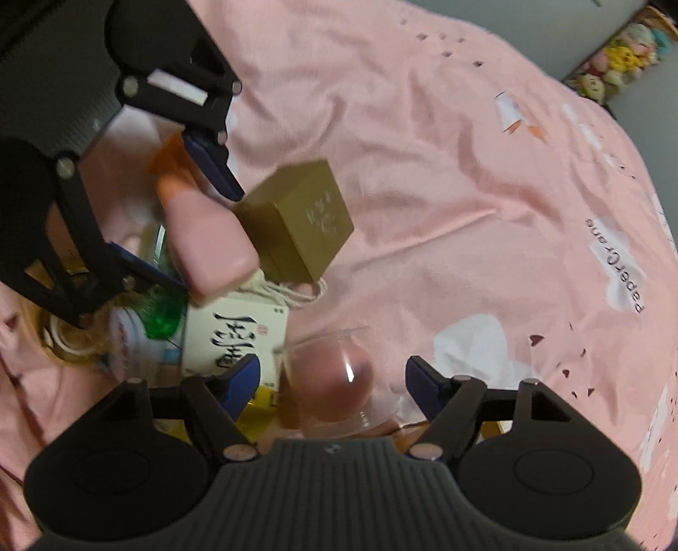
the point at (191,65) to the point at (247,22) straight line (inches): 4.2
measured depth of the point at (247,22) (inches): 6.4
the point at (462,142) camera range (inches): 10.1
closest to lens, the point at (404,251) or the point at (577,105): point at (404,251)
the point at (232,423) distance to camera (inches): 2.6
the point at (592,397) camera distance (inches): 10.6
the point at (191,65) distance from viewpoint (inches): 4.2
